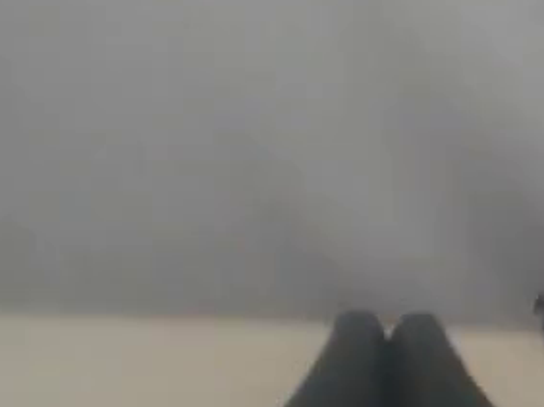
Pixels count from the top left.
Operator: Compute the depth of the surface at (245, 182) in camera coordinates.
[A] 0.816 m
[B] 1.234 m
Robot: [A] 0.816 m
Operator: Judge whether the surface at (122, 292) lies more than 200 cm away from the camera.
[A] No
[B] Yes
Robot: [A] No
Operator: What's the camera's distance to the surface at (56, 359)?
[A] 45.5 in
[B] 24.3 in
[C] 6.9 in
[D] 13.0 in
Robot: [B] 24.3 in
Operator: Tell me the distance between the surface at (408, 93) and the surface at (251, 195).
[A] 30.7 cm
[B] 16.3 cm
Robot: [B] 16.3 cm
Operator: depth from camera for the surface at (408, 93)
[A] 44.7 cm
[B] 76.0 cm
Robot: [B] 76.0 cm
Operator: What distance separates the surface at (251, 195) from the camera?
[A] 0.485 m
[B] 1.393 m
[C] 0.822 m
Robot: [C] 0.822 m
